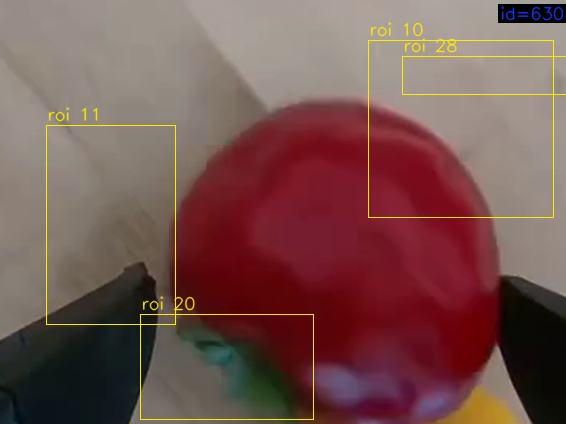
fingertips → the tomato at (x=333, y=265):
2.2 centimeters
